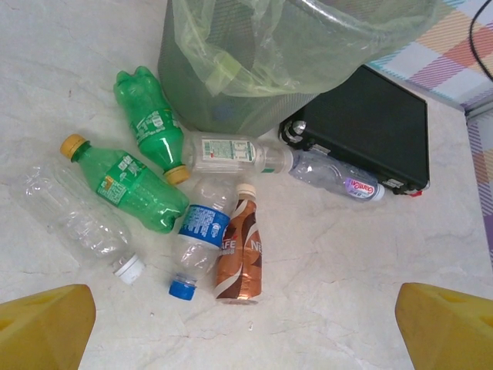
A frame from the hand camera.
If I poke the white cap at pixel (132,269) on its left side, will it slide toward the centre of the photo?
yes

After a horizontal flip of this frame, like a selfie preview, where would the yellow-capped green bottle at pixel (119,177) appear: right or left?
right

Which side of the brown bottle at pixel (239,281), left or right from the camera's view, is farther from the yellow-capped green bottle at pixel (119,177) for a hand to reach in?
right

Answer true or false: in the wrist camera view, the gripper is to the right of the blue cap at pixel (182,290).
true

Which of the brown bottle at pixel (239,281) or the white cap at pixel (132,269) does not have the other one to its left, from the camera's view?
the white cap

